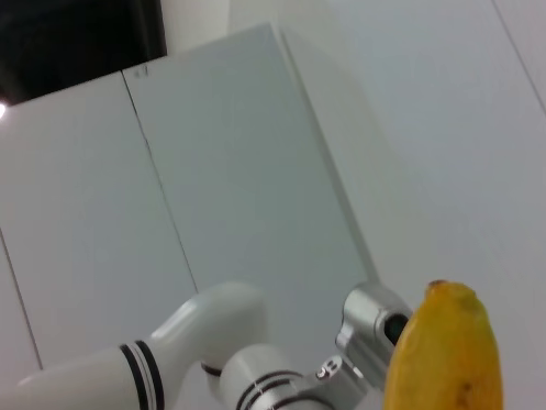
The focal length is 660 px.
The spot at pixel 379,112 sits 983 millimetres from the camera.
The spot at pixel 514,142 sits 678 millimetres from the camera.
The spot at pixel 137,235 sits 1361 millimetres from the camera.
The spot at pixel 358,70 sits 1013 millimetres from the camera.
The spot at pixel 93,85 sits 1420 millimetres from the camera.
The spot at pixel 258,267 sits 1349 millimetres from the camera.
